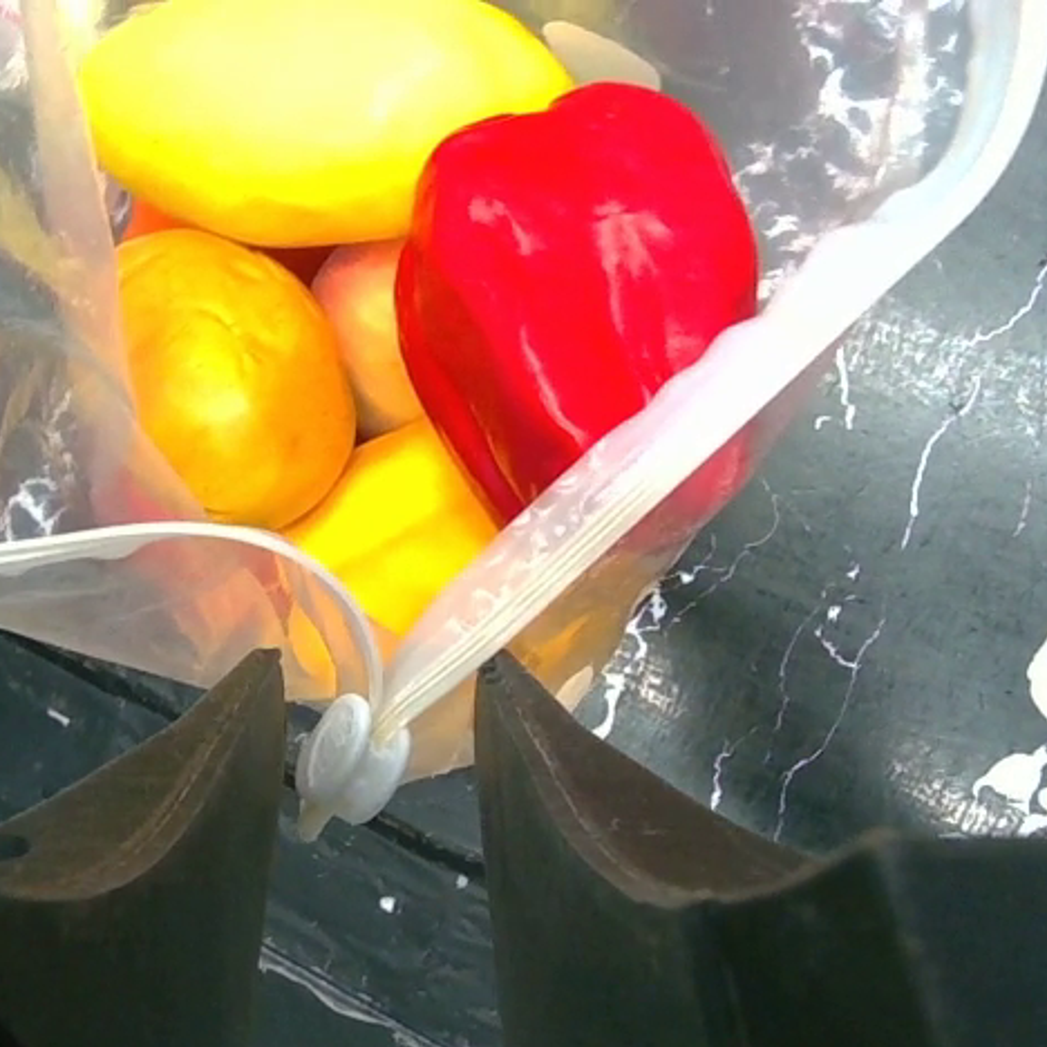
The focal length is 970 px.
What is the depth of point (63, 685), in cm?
38.8
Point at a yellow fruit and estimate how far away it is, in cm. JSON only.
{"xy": [309, 101], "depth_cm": 20.5}
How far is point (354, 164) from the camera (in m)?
0.208
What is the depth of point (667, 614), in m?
0.310
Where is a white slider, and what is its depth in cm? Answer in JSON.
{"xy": [354, 759], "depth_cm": 14.1}
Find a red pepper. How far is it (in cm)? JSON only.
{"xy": [580, 271], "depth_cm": 17.3}
